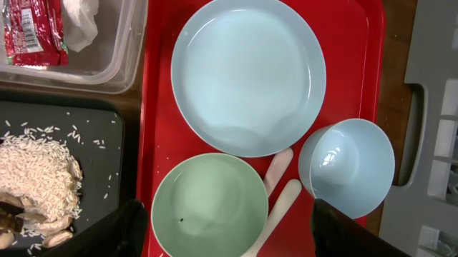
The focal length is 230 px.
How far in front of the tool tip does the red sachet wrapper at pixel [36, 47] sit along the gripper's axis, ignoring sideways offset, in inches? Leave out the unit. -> 5.3
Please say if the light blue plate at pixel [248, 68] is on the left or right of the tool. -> right
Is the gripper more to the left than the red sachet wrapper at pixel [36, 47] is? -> no
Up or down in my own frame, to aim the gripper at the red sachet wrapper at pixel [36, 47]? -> up
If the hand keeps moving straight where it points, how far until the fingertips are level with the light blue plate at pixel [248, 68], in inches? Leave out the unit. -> 8.4
